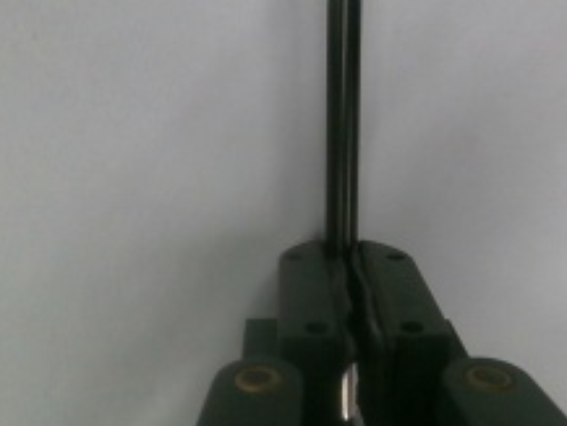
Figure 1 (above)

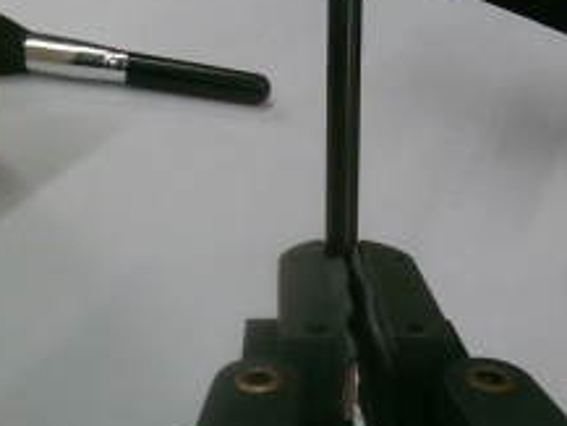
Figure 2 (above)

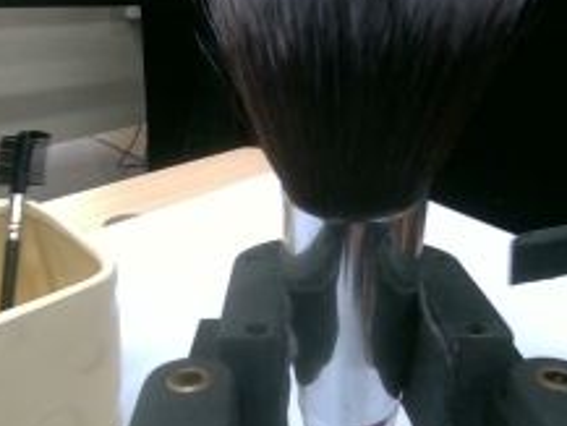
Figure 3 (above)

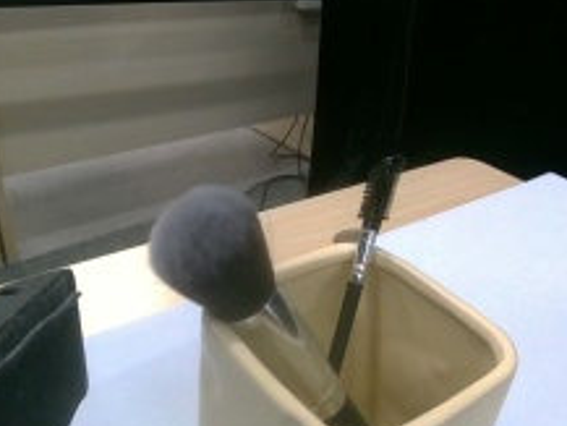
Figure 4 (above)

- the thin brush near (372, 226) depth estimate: 212 mm.
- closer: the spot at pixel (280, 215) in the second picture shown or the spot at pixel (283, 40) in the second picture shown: The spot at pixel (280, 215) in the second picture shown.
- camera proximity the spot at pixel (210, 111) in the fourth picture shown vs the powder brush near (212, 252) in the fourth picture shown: The powder brush near (212, 252) in the fourth picture shown.
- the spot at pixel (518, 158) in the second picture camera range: 347 mm.
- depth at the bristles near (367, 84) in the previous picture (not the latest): 68 mm.
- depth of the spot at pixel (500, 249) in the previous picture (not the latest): 503 mm.
